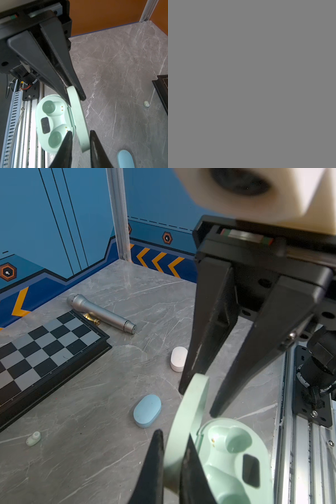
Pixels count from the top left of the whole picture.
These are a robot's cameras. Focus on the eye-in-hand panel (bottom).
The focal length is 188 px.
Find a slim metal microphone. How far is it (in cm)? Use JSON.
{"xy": [101, 314], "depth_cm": 53.4}
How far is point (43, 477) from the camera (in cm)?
30.1
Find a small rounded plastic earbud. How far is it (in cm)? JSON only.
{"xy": [33, 438], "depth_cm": 32.4}
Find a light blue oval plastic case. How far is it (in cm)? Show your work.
Position in the image: (147, 410)
Edges: (138, 403), (156, 418)
Size in pixels = √((156 − 138)² + (418 − 403)²) = 23 px
True size ≈ 4.4 cm
Depth = focal length × true size ÷ size in pixels = 188 × 4.4 ÷ 23 = 36.0 cm
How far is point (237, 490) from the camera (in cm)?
8.9
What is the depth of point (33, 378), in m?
0.378
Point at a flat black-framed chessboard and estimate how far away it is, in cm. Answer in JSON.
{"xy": [11, 377], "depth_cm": 37.7}
